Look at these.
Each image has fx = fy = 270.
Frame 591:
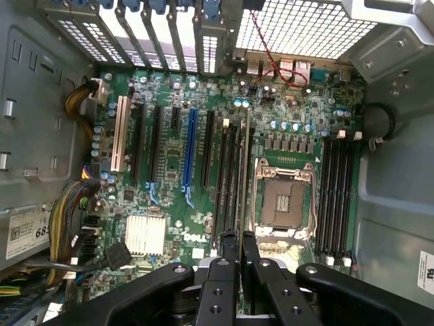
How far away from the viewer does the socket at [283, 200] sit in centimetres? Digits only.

31.8

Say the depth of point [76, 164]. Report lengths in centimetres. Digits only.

29.2

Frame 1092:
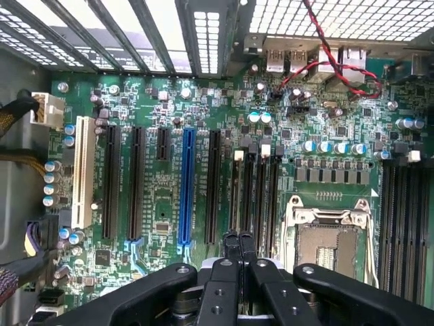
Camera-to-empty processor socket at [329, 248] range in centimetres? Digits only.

21.7

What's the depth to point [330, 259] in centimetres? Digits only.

21.7

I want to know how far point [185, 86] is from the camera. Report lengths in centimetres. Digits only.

21.7

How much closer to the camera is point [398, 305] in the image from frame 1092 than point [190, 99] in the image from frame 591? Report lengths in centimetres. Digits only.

24.0

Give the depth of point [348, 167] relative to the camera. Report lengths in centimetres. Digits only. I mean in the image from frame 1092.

21.7

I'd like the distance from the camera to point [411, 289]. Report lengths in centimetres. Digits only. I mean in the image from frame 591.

22.9

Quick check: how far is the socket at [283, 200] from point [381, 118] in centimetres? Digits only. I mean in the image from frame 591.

14.1

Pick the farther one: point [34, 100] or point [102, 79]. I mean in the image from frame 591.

point [102, 79]

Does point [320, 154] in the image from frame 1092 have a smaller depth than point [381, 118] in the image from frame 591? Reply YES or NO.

YES

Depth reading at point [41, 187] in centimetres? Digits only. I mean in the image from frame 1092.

21.4

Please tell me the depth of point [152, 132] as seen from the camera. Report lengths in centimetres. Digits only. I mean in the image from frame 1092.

21.6

